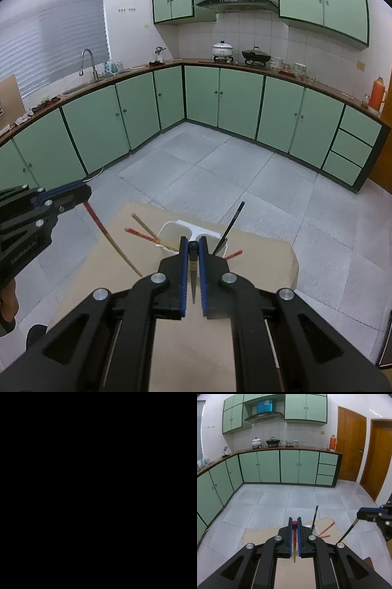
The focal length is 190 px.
Operator: Assess if the grey tiled floor @ (222, 168) is at a larger distance from the camera than the tan table @ (267, 259). Write 1 for yes and 0 for no.
Robot: 1
Operator: Depth reading at point (318, 219) in centimetres?
Robot: 115
Operator: I want to know how far the tan table @ (267, 259) is from point (116, 165). Answer in centimetres.
Robot: 157
